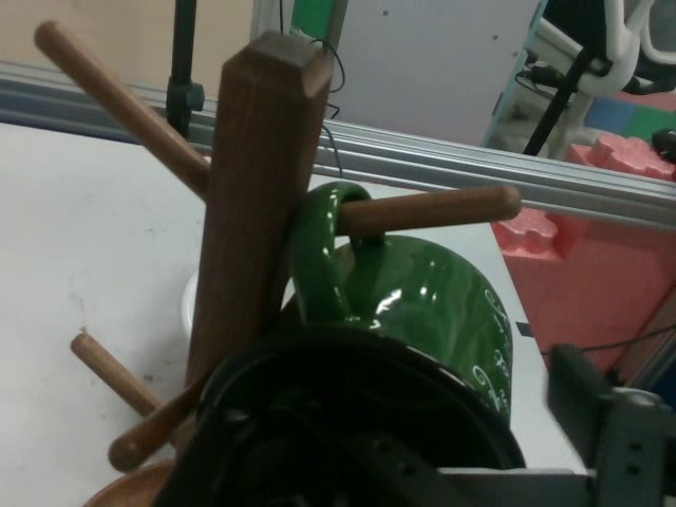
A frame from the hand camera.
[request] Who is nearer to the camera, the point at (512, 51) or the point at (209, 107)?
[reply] point at (209, 107)
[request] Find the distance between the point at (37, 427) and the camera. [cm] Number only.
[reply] 41.7
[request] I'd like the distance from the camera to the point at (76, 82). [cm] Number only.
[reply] 18.0
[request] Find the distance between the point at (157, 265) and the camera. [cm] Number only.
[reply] 56.2
